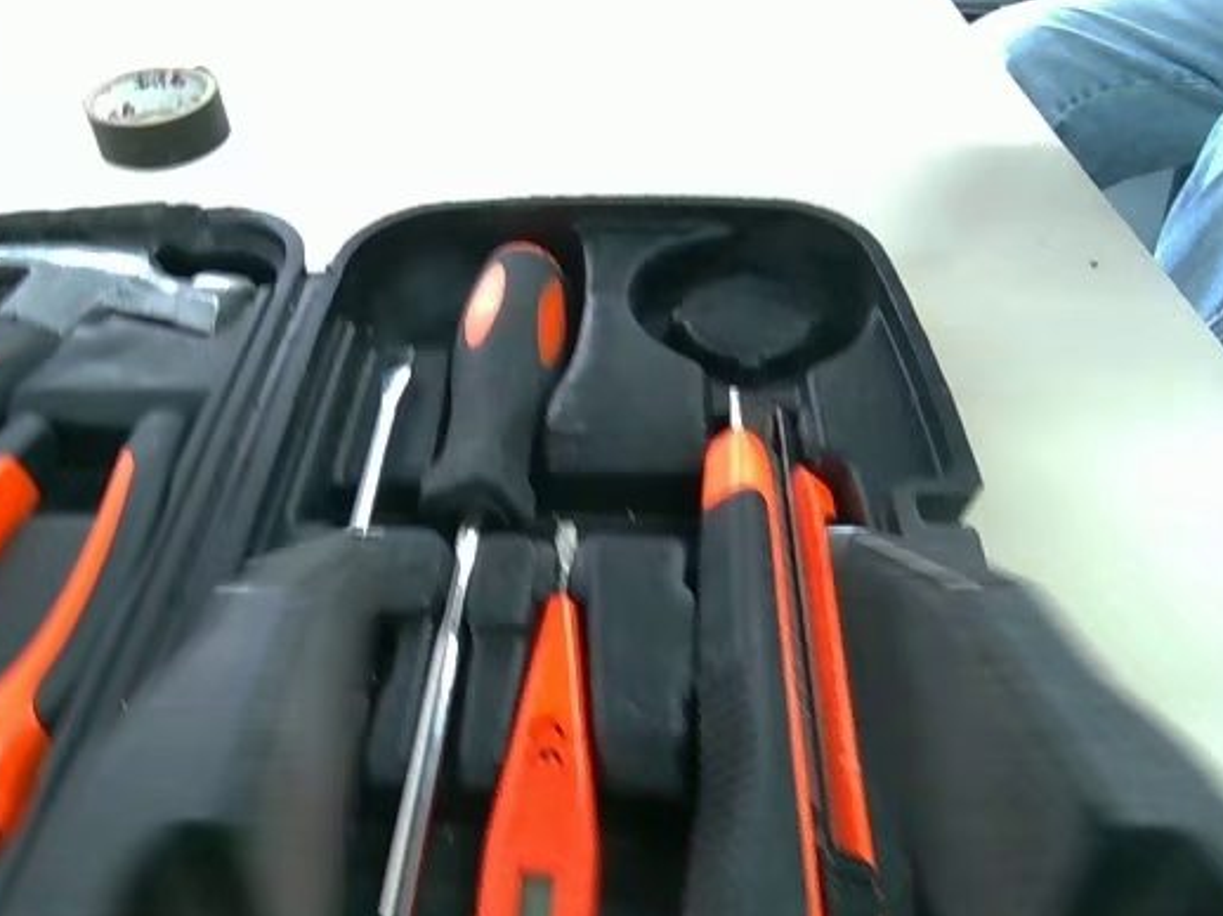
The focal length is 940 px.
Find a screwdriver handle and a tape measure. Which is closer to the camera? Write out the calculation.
Screwdriver handle: at (513, 334), depth ≈ 21.4 cm
Tape measure: at (157, 119), depth ≈ 32.6 cm
Compare the depths: 21.4 < 32.6
Answer: screwdriver handle
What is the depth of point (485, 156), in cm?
32.1
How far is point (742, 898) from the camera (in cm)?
13.1
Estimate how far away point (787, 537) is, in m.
0.176
